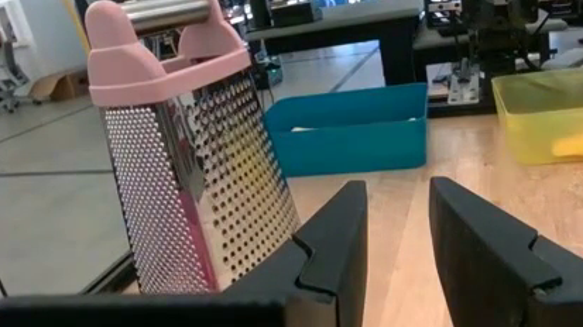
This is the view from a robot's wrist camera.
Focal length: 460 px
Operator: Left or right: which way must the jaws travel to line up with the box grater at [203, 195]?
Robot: left
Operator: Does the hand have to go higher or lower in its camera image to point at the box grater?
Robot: down
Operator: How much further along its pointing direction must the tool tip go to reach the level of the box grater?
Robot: 0.197m
